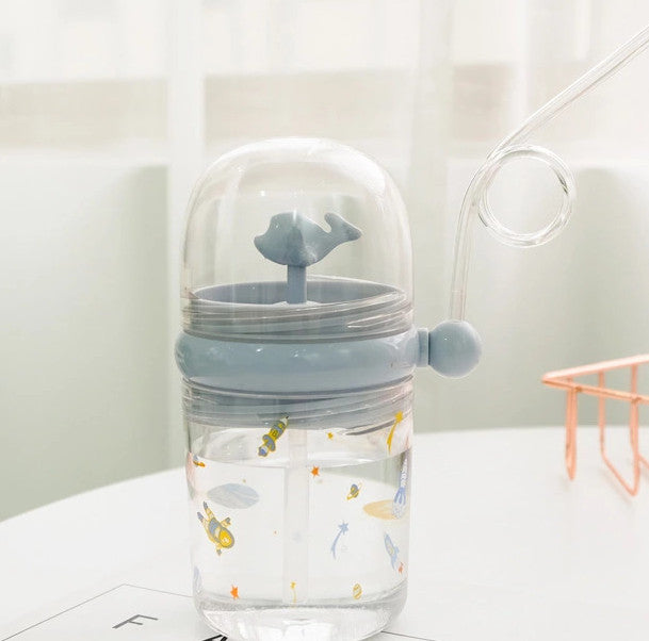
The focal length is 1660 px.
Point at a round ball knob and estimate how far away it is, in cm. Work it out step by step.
Location: (454, 348)
Edge pixels: (450, 376), (458, 321)
Size in the image = √((458 - 450)² + (376 - 321)²) = 56 px
Physical size ≈ 2.0 cm
Distance = focal length · physical size / size in the image = 1660 · 2.0 / 56 = 59.3 cm
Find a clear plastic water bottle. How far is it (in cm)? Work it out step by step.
Location: (299, 390)
Edge pixels: (299, 138), (299, 637)
Size in the image = 637 - 138 = 499 px
Physical size ≈ 16.8 cm
Distance = focal length · physical size / size in the image = 1660 · 16.8 / 499 = 55.9 cm
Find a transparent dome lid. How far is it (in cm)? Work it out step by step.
Location: (296, 245)
Edge pixels: (183, 249), (409, 245)
Size in the image = √((409 - 183)² + (249 - 245)²) = 226 px
Physical size ≈ 7.7 cm
Distance = focal length · physical size / size in the image = 1660 · 7.7 / 226 = 56.6 cm
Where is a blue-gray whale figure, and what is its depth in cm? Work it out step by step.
Location: (303, 239)
Edge pixels: (255, 245), (359, 230)
Size in the image = √((359 - 255)² + (245 - 230)²) = 105 px
Physical size ≈ 3.5 cm
Distance = focal length · physical size / size in the image = 1660 · 3.5 / 105 = 55.3 cm
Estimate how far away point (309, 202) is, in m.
0.562
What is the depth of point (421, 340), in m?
0.576
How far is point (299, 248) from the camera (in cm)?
54.8
